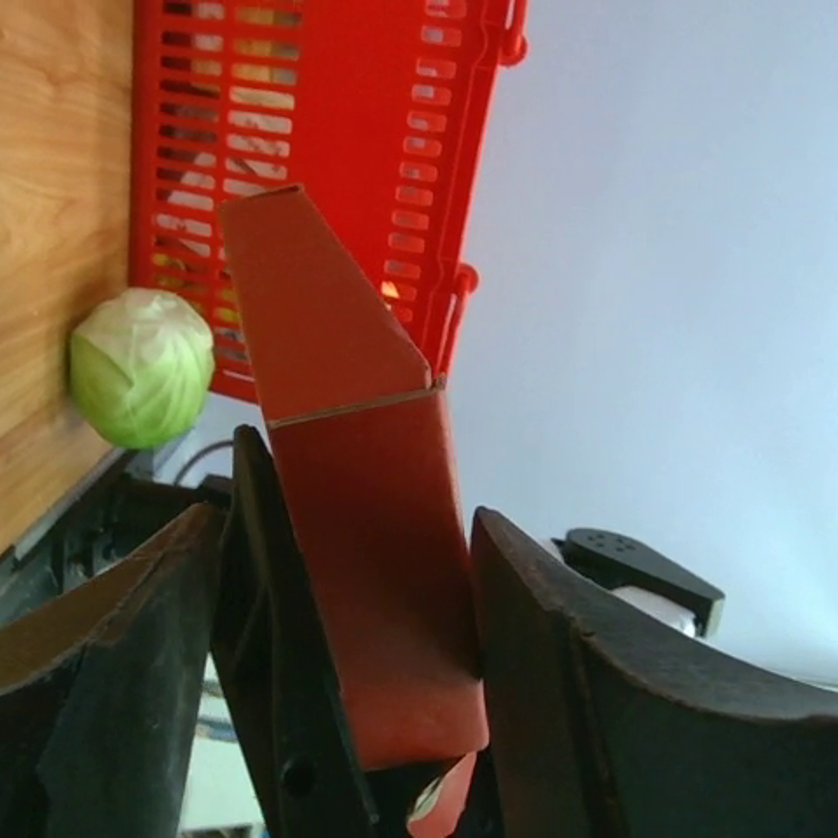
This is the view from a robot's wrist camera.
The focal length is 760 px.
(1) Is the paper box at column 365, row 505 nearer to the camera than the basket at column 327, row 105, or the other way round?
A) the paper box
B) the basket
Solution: A)
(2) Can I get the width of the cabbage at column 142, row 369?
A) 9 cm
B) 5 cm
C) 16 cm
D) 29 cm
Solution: A)
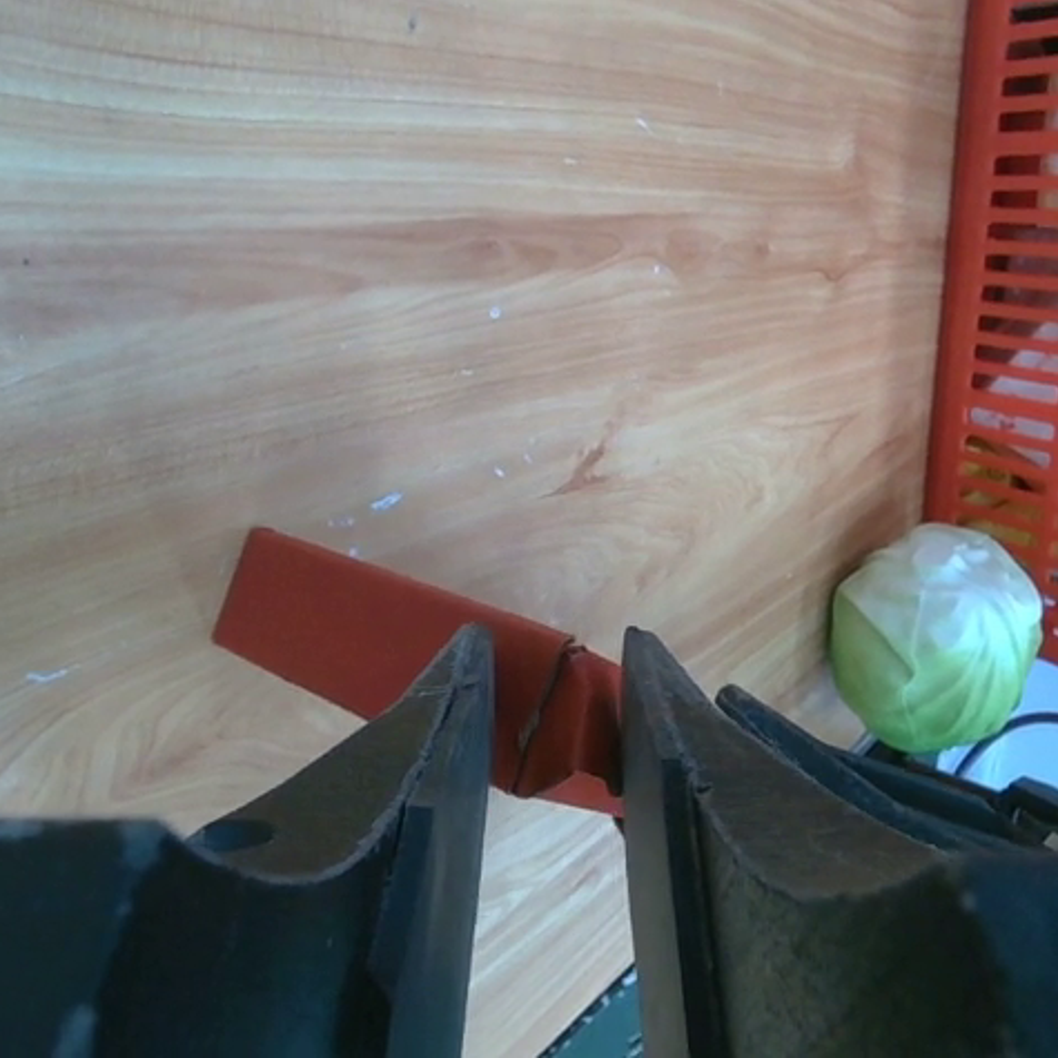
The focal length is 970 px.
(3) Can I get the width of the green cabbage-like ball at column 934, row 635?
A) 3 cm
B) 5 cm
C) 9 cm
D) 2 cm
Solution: C)
